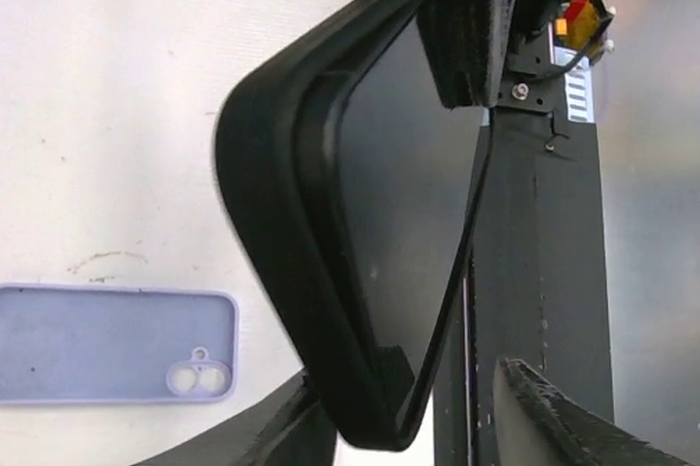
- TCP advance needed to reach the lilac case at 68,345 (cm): 11.6
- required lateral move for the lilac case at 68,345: left
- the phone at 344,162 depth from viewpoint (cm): 6.8
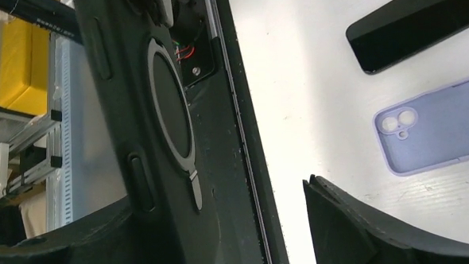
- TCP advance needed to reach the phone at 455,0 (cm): 23.6
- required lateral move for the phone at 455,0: right
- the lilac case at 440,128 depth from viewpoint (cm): 30.8
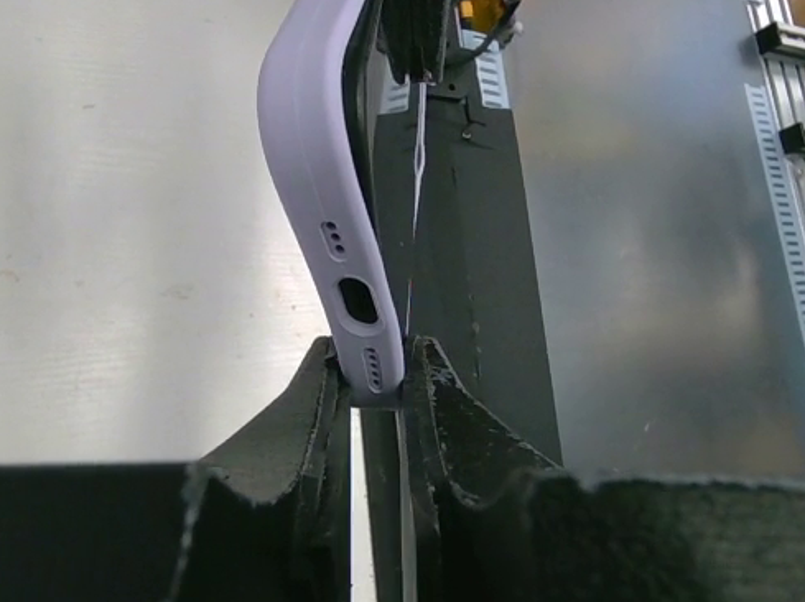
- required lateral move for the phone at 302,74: left
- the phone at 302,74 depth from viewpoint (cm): 8.2
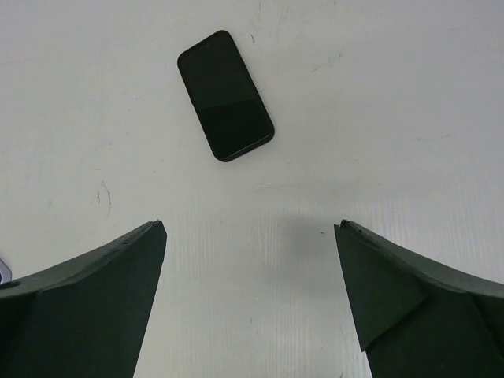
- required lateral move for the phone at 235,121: left
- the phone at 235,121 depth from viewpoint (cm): 34.8
